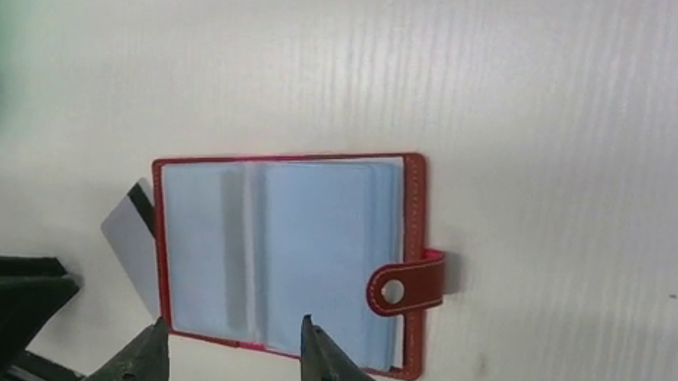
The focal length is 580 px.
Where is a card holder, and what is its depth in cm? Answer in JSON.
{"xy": [271, 241], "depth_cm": 28.9}
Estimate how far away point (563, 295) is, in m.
0.224
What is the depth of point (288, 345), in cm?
29.5
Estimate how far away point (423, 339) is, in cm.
26.0
